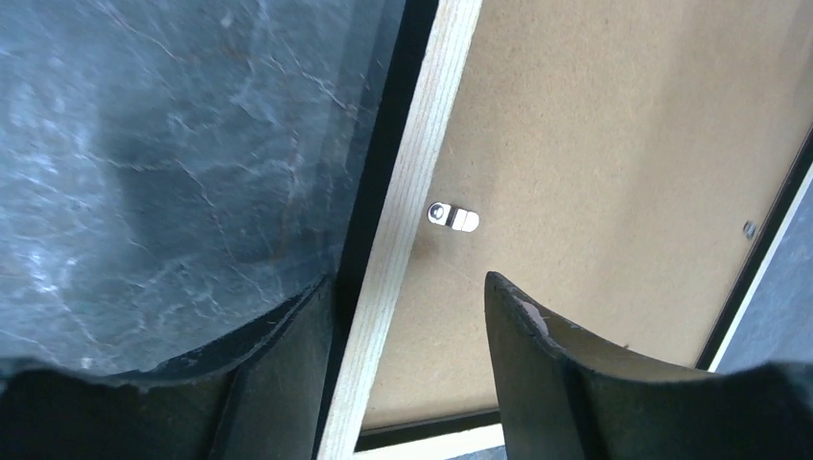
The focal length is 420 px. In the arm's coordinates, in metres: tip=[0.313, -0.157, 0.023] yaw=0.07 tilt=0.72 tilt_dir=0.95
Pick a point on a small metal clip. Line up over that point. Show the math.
Small metal clip: at (444, 215)
Where the gripper would land: (399, 276)
Error right in the image ≈ 0.024 m
Error up in the image ≈ 0.018 m
Image right, in the arm's axes = (cos(yaw), sin(yaw)) = (cos(0.07), sin(0.07)) = (0.998, 0.070)
Image up, in the arm's axes = (-sin(yaw), cos(yaw)) = (-0.070, 0.998)
Move = error right × image right + error up × image up = 0.024 × (0.998, 0.070) + 0.018 × (-0.070, 0.998) = (0.023, 0.020) m
Target = tip + move = (0.313, -0.157) + (0.023, 0.020) = (0.336, -0.137) m
Length of the move = √(0.023² + 0.020²) = 0.030 m
Lined up already (within 0.02 m)? 0.030 ≥ 0.02, so no
